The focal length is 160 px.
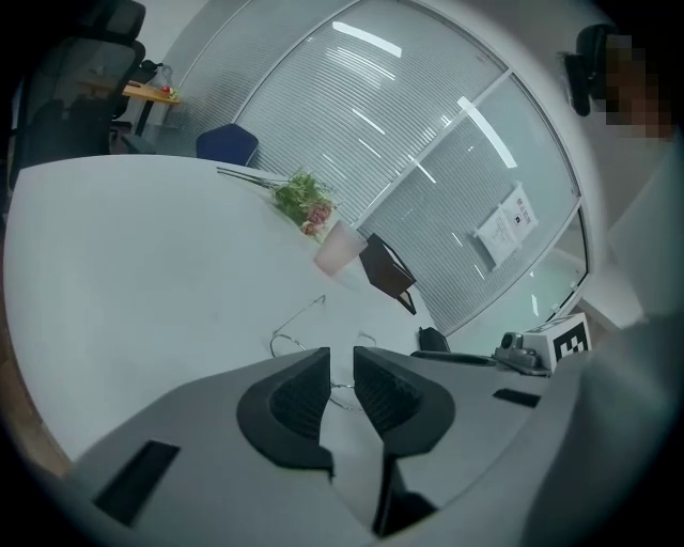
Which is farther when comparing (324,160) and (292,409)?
(324,160)

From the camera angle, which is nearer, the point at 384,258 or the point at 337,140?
the point at 384,258

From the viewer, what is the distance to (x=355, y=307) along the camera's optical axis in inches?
12.14

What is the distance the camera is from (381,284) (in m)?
0.466

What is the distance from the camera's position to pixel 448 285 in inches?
36.74

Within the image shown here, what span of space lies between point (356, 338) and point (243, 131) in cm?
116.5

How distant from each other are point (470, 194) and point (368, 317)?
0.936 meters

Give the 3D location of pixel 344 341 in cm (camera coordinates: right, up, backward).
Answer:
(0.7, -10.2, -22.1)

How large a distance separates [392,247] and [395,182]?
0.355 m

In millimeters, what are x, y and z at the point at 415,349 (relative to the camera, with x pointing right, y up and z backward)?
(186, -196, -355)

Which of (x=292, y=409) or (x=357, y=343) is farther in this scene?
(x=357, y=343)

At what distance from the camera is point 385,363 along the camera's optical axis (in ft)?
0.253

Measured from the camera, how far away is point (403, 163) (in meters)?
0.712

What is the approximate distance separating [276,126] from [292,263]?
95.8 centimetres

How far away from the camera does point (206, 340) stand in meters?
0.105

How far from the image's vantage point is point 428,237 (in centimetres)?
84.4

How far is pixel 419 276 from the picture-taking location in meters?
0.937
